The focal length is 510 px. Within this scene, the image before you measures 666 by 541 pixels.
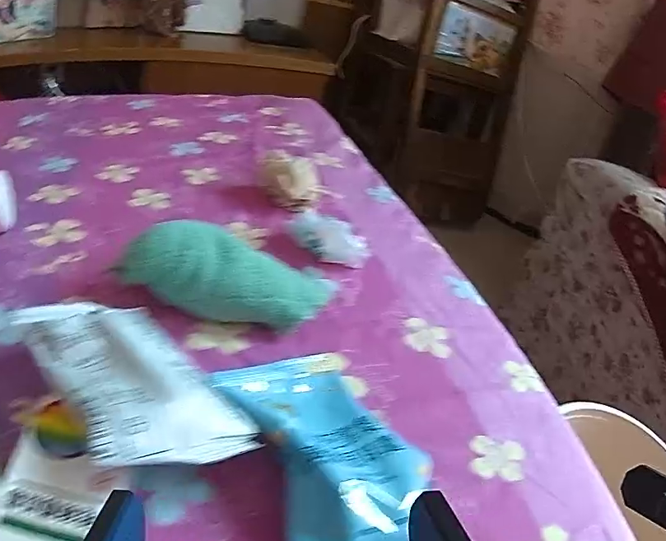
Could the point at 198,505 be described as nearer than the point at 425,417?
Yes

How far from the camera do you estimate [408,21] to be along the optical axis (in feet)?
4.640

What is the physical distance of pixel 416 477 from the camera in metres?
0.225

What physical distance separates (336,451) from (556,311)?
888 millimetres

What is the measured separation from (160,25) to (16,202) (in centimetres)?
119.2

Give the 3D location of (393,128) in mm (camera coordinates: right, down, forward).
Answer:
(184, -425, 1455)

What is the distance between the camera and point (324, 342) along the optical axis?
0.324 meters

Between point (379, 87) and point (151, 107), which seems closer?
point (151, 107)

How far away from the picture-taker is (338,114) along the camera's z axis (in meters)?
1.776

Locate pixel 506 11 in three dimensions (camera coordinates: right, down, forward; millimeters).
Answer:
(545, -819, 1356)

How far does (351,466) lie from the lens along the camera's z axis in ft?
0.713

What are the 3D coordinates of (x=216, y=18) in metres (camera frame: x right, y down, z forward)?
(-0.348, -0.843, 1.484)

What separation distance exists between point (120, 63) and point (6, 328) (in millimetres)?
1292

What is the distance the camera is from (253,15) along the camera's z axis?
156.7cm

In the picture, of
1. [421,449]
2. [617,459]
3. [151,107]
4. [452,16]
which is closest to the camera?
[421,449]

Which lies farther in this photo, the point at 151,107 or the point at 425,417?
the point at 151,107

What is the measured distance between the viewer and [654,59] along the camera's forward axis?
1215mm

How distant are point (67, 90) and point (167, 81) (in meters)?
0.324

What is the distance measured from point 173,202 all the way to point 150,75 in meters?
1.039

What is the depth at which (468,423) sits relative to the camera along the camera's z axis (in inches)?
11.74

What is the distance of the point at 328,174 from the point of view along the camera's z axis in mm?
563

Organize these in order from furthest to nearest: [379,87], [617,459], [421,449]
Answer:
1. [379,87]
2. [617,459]
3. [421,449]

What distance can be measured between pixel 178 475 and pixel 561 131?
171.0 cm
